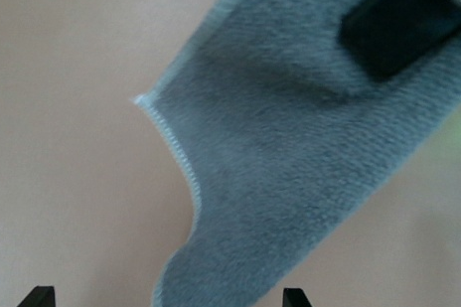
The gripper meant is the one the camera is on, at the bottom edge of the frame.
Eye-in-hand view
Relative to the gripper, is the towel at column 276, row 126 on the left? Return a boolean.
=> false
